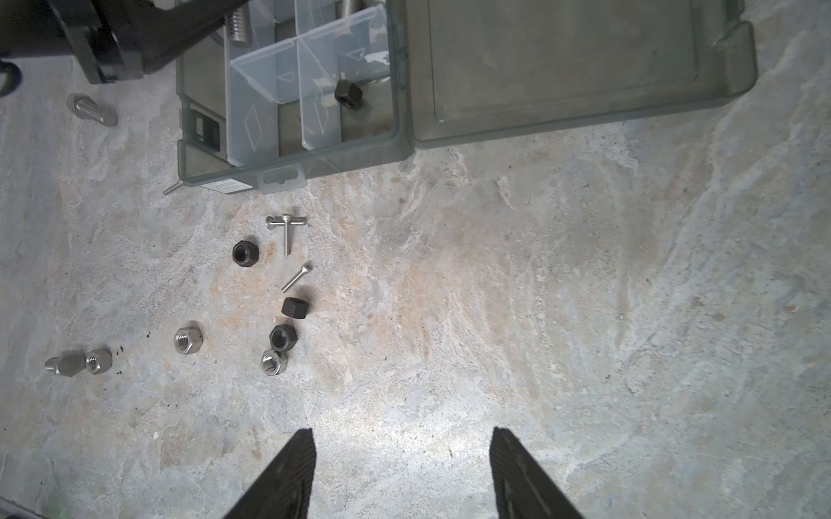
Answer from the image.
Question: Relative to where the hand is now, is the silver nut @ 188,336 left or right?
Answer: left

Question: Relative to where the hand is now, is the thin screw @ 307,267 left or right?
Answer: left

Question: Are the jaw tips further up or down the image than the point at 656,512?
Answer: up

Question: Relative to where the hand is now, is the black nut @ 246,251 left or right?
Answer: left

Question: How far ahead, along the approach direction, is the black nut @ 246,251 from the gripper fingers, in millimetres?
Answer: 207mm

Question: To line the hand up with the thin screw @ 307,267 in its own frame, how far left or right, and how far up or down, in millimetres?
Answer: 82mm to the left / 23mm down

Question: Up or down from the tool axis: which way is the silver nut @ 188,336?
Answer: down

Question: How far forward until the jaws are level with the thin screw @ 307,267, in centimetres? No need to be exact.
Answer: 18cm

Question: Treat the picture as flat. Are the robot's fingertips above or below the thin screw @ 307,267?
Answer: below

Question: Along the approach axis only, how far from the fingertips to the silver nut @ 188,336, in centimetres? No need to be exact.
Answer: 18cm

